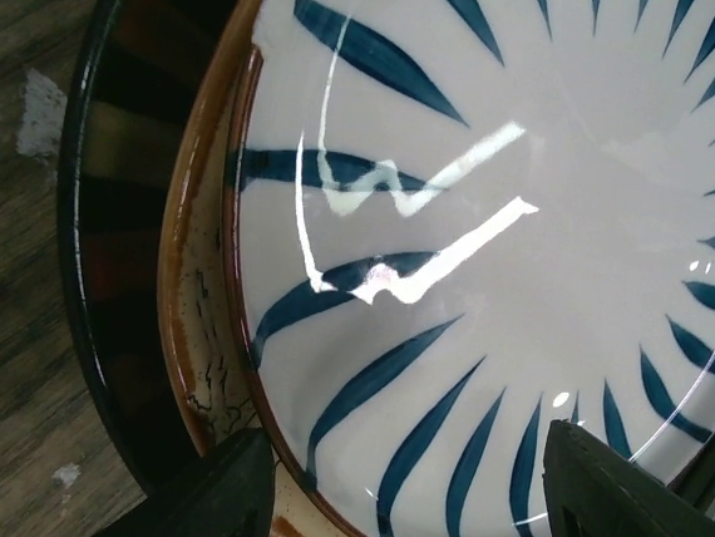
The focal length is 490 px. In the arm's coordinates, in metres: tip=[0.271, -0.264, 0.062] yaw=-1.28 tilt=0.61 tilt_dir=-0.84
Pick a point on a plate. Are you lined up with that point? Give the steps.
Plate: at (514, 197)
Spot straight below the gripper: (359, 413)
Gap right in the picture ≈ 0.047 m
Gap up in the picture ≈ 0.048 m
Picture right, in the arm's axes = (cos(yaw), sin(yaw)) = (cos(-1.28), sin(-1.28)) = (0.287, -0.958)
Picture up, in the arm's axes = (-sin(yaw), cos(yaw)) = (0.958, 0.287)
Move = gap right * picture right + gap up * picture up = 0.047 * (0.287, -0.958) + 0.048 * (0.958, 0.287) = (0.059, -0.031) m
New position = tip + move = (0.271, -0.264) + (0.059, -0.031) = (0.330, -0.295) m
Distance to move = sqrt(0.059^2 + (-0.031)^2) = 0.067 m
Lined up (within 0.02 m)? 0.067 >= 0.02, so no
